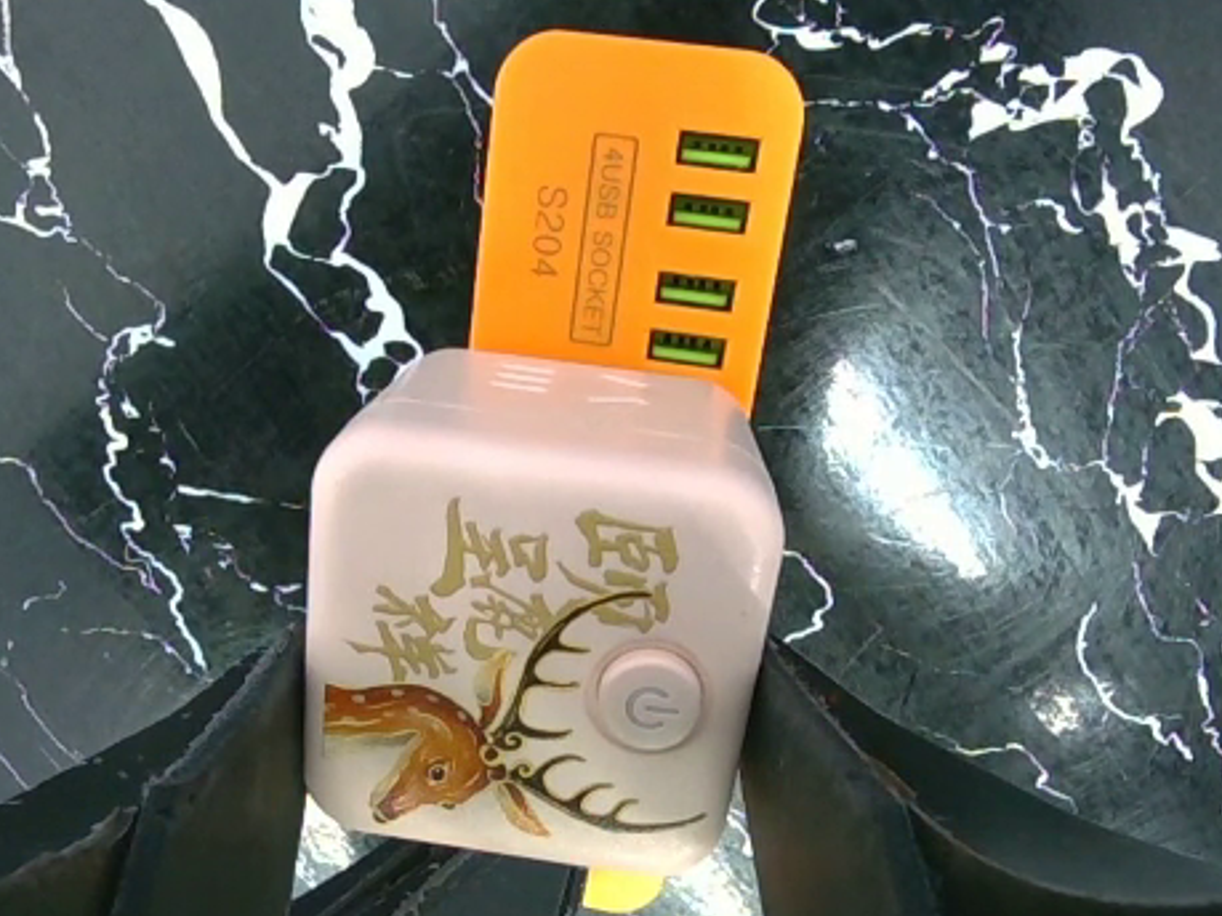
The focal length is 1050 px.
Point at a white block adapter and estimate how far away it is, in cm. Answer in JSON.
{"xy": [547, 539], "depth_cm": 12.1}
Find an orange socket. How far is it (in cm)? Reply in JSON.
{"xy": [642, 161], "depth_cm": 16.2}
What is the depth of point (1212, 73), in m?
0.175
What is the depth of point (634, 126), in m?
0.161
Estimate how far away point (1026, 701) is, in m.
0.213
